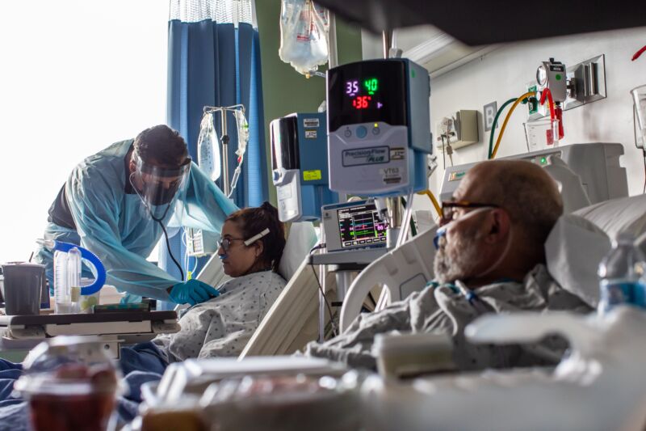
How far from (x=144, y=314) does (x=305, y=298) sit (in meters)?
0.61

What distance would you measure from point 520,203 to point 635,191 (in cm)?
116

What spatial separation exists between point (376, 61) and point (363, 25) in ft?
4.09

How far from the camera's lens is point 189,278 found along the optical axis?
158 inches

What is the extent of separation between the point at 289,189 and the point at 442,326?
51.5 inches

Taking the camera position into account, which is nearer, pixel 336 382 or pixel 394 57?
pixel 336 382

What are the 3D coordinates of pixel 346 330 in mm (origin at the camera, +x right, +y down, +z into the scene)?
(60, 287, 1909)

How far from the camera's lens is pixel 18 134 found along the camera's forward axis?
457 cm

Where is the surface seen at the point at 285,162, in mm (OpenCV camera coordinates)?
(-141, -197, 2863)

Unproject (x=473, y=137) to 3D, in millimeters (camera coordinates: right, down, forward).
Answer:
(744, -387, 3773)

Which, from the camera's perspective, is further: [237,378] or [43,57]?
[43,57]

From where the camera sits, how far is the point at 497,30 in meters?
1.13

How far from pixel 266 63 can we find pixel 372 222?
281 centimetres

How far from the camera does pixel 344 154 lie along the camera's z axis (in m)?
2.33

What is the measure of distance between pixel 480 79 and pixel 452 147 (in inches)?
15.1

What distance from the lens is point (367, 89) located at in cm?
232

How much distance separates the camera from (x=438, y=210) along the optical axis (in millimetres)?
2723

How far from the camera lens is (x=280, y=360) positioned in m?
1.02

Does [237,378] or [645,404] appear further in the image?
[237,378]

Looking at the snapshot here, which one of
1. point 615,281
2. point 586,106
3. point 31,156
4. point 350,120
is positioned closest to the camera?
point 615,281

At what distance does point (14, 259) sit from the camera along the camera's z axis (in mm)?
4535

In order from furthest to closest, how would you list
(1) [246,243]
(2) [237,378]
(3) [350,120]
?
(1) [246,243]
(3) [350,120]
(2) [237,378]

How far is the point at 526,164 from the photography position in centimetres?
190
